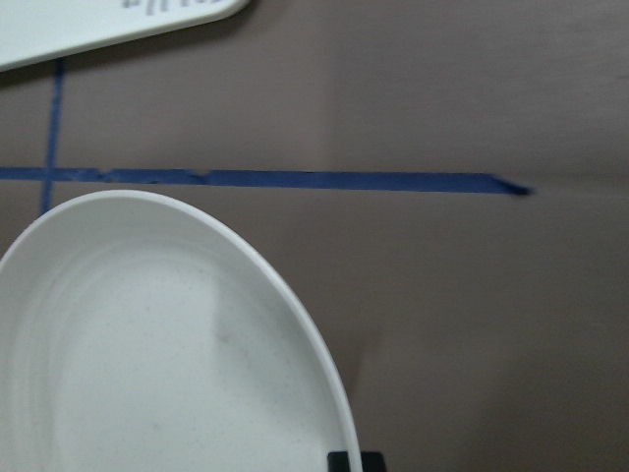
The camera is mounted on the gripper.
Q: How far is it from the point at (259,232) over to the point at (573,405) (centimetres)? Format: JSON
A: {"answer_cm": 17.9}
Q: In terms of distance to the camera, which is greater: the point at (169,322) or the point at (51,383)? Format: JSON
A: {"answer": "point at (51,383)"}
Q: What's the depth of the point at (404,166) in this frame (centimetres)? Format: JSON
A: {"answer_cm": 23.9}
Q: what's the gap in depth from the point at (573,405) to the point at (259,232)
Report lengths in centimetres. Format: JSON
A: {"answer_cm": 5.3}
